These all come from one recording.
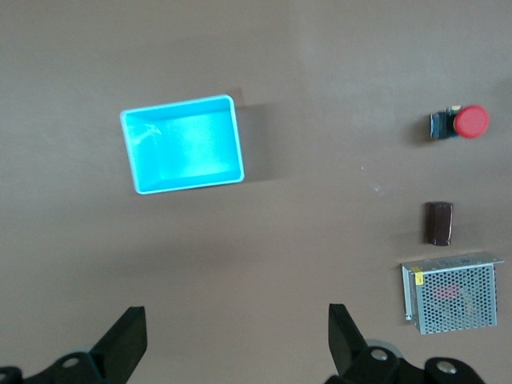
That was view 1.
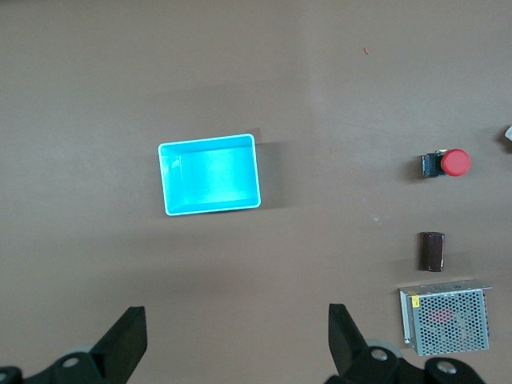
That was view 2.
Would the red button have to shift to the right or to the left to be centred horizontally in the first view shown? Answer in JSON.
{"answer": "left"}

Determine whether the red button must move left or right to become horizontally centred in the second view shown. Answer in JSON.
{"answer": "left"}

